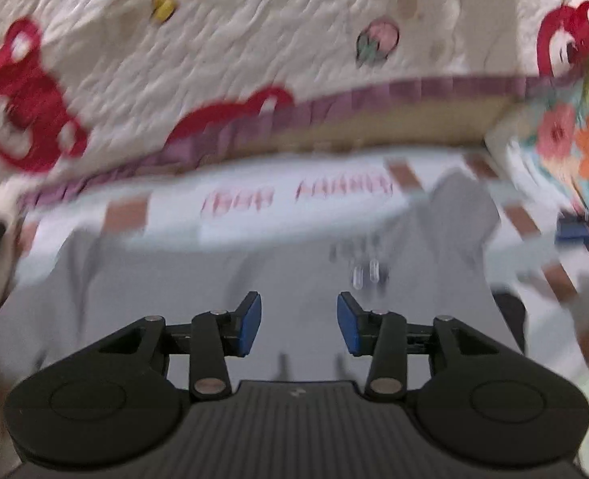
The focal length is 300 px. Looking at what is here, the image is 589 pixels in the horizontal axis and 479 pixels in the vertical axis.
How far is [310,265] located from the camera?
327 millimetres

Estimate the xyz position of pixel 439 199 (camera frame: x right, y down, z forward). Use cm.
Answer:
(21.9, -5.8, 41.1)

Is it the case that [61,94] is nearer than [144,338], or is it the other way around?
[144,338]

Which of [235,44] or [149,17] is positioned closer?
[149,17]

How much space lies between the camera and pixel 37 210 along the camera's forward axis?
34.5cm

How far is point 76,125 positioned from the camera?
0.312 m

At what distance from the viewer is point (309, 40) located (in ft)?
1.055

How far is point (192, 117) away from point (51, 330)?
0.327 m

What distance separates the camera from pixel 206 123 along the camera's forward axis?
38.1 centimetres

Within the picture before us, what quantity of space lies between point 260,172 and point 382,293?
23.5 cm

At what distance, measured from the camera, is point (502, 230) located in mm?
386

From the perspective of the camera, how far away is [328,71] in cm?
36.1

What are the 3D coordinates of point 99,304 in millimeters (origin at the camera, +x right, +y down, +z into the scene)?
(-216, 74, 275)

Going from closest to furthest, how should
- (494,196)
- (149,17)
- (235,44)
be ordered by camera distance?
(149,17)
(235,44)
(494,196)

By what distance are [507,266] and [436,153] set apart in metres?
0.246

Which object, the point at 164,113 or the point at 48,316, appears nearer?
the point at 48,316

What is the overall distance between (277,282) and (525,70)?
57.0cm

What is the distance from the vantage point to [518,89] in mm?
385

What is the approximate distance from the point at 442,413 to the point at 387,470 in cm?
1.9

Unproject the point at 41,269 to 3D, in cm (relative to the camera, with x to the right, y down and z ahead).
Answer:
(-33.7, 4.4, 29.0)

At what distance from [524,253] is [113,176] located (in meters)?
0.648

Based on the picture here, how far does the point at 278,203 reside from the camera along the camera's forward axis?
383 mm

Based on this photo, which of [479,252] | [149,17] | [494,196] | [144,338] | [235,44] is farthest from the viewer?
[494,196]
